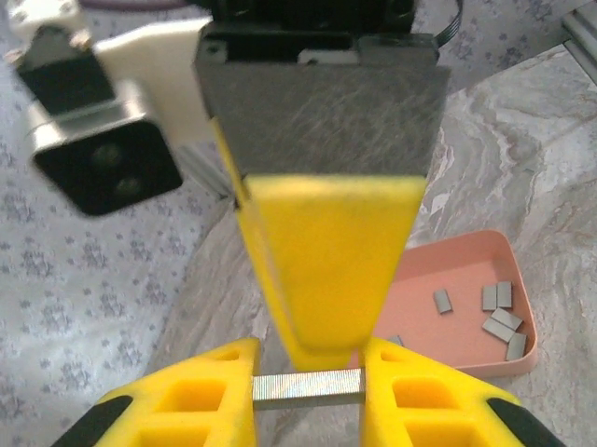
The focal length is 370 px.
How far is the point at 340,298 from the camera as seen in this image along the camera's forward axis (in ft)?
0.24

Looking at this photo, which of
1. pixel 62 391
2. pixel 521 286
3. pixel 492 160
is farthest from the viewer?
pixel 62 391

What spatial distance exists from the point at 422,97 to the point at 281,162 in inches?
1.38

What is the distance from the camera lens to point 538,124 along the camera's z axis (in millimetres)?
449

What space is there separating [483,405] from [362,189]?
42mm

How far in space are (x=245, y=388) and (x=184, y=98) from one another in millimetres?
104

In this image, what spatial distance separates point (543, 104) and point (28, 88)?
1.769 ft

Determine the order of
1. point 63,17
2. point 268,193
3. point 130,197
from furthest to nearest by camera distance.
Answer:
1. point 130,197
2. point 63,17
3. point 268,193

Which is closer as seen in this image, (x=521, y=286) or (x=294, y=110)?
(x=294, y=110)

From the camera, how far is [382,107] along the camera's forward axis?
77mm

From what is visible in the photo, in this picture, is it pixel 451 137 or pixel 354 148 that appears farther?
pixel 451 137

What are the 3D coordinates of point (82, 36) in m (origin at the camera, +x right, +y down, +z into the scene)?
(-0.070, -0.059, 0.115)

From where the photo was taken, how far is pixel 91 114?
116 millimetres

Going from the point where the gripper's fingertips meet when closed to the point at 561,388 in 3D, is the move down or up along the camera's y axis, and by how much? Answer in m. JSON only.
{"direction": "down", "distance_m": 0.092}

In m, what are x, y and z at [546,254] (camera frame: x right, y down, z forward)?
(0.233, 0.029, 0.347)

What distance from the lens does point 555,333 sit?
0.30 m

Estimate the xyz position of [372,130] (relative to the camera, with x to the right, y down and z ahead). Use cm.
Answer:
(1.4, -1.9, 7.4)

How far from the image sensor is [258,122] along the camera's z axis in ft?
0.24

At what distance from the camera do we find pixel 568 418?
0.27 metres

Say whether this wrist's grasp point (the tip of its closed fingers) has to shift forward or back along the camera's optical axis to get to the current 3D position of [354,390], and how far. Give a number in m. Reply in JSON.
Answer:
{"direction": "back", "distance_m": 0.023}

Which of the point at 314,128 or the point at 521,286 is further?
the point at 521,286

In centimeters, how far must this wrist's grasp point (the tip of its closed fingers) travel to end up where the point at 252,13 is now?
9.6

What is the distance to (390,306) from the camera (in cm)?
41.0

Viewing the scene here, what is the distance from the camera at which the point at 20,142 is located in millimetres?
569

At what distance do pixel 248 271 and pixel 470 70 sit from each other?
51.3 cm

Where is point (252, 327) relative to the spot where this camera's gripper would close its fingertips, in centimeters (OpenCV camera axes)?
(-7.4, 11.3, 43.2)

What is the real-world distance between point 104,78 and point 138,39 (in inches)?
0.68
